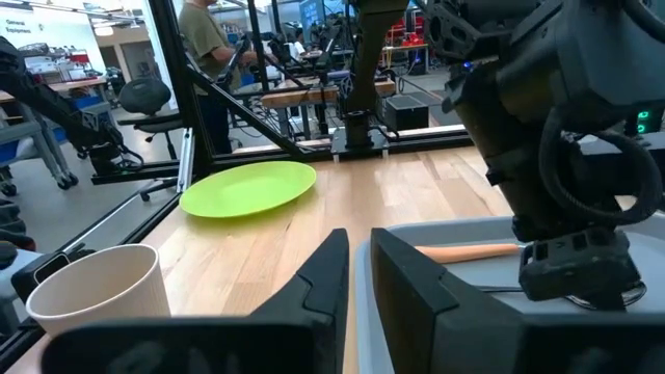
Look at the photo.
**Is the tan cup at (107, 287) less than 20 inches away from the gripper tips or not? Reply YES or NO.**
YES

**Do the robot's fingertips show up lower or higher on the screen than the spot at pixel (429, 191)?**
lower

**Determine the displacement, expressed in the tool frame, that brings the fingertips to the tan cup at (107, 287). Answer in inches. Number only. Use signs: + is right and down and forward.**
(-7.5, 4.5, 4.9)

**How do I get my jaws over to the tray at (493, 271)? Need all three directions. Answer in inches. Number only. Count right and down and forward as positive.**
(6.3, 6.0, 7.9)

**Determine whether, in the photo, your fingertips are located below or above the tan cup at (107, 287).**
above

